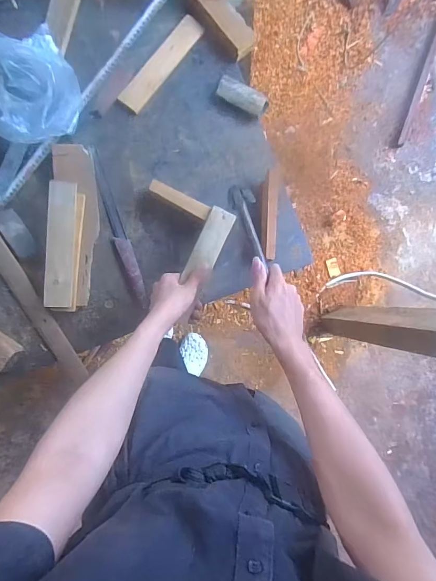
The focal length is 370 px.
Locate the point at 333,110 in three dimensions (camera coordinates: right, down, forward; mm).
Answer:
(477, -749, 1580)

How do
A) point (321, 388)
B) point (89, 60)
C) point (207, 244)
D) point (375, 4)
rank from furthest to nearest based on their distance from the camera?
point (375, 4), point (89, 60), point (207, 244), point (321, 388)

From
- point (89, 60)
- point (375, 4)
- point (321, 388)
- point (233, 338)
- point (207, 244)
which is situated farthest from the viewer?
point (375, 4)

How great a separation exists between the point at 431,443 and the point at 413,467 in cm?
13.1

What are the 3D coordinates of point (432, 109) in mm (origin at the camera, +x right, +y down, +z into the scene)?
(913, -774, 1642)

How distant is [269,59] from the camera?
154.8 cm

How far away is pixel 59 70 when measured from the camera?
2.107 feet

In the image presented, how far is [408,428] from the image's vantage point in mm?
1558

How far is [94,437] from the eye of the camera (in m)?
0.388

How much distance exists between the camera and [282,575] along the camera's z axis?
307 mm

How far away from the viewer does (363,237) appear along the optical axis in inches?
61.70

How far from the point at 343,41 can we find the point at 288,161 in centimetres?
56.0

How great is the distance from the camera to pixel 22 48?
1.973 feet

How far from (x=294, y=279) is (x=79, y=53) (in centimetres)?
107.0

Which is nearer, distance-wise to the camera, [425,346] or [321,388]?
[321,388]

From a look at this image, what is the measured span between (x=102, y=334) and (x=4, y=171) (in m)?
0.360

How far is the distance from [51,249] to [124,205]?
6.60 inches

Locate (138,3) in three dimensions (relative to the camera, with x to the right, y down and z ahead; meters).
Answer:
(-0.164, -0.586, 0.770)

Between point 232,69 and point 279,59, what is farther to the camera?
point 279,59

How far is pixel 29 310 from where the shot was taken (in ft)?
2.212

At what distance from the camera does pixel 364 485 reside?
16.38 inches

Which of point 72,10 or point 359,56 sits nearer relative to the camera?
point 72,10

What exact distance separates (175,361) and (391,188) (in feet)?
4.188
